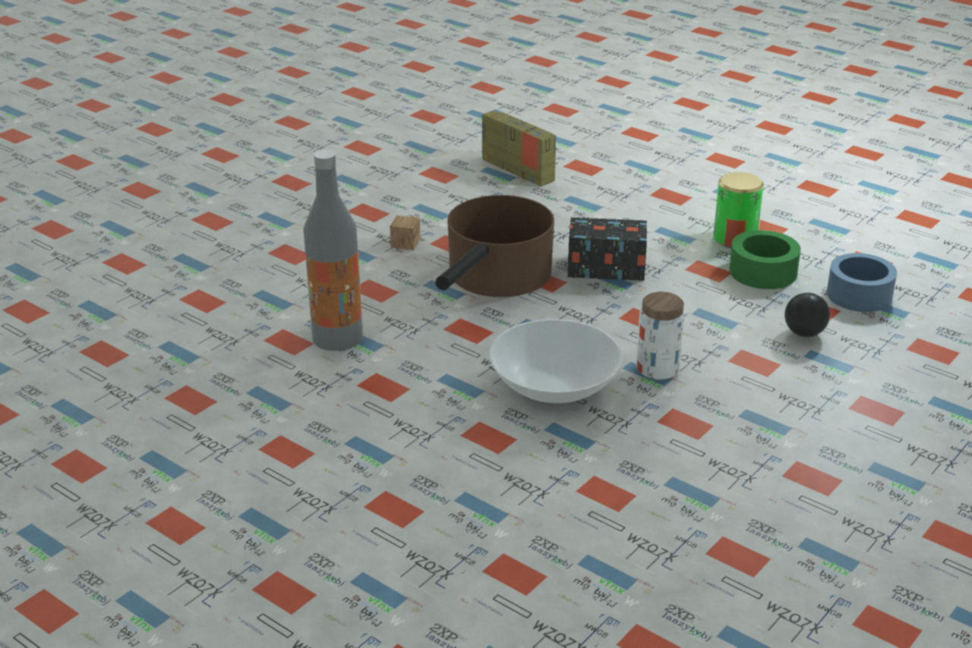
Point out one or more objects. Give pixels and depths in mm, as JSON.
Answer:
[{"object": "can", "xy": [737, 206], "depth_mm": 2240}, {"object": "pot", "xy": [498, 260], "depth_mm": 2118}]

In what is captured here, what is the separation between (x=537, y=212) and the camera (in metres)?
2.231

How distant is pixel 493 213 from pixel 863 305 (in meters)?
0.605

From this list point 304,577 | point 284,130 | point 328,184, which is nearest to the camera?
point 304,577

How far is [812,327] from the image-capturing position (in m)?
2.018

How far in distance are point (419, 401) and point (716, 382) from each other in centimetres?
42.3

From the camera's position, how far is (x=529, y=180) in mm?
2500

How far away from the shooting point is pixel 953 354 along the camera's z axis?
2.013m

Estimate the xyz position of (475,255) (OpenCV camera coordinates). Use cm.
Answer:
(-1.5, -10.3, 206.3)

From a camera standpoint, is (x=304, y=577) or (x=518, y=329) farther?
(x=518, y=329)

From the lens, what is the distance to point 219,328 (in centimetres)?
207.8

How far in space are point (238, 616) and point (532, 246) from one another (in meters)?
0.804

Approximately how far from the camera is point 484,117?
2.529m

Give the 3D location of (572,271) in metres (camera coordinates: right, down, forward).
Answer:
(0.139, -0.085, 2.200)

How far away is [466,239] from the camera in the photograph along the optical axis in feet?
6.952

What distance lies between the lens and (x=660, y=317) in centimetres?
190.1

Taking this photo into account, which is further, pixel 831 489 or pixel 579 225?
pixel 579 225

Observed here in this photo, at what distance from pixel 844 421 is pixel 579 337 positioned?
39.1 cm
